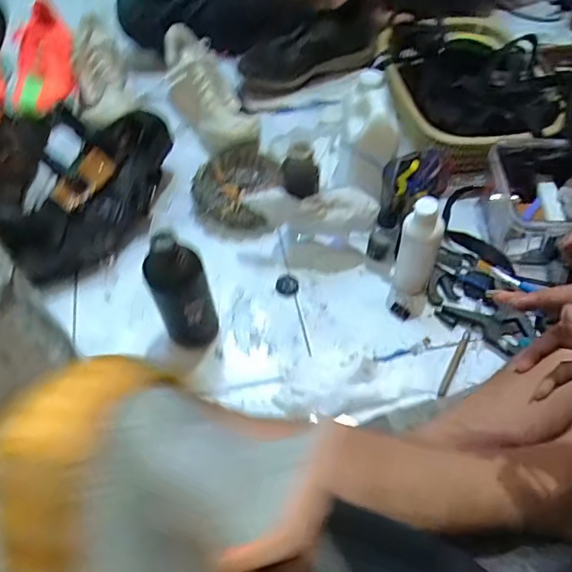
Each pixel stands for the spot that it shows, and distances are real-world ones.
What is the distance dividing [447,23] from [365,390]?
0.688 metres

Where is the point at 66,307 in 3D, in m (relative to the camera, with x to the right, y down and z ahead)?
(-0.299, 0.030, 0.680)

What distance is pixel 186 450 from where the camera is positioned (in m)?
0.164

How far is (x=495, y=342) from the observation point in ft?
2.108

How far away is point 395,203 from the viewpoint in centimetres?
66.5

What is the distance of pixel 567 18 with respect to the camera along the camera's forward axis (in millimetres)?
1073

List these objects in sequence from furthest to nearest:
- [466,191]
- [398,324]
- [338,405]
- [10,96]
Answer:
1. [10,96]
2. [466,191]
3. [398,324]
4. [338,405]

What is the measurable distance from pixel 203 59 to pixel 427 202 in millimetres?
488

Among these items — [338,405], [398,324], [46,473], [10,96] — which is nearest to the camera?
[46,473]

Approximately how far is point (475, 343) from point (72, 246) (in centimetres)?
56.1

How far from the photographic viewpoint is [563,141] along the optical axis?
2.354 feet

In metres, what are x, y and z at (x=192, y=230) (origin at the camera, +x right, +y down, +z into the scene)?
(-0.141, -0.084, 0.753)

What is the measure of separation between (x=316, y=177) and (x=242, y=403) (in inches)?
12.29

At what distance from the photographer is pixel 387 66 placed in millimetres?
887

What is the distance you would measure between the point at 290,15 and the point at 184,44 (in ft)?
0.995

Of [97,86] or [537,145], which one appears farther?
[97,86]

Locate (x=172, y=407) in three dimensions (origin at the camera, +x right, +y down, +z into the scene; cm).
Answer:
(-4.1, 4.4, 17.9)

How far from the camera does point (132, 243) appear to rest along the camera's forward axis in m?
0.727

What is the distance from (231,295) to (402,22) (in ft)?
2.043

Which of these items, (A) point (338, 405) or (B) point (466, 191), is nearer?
(A) point (338, 405)

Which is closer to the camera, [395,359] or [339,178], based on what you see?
[395,359]

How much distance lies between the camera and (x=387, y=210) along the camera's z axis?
676 millimetres

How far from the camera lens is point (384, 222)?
2.244 feet
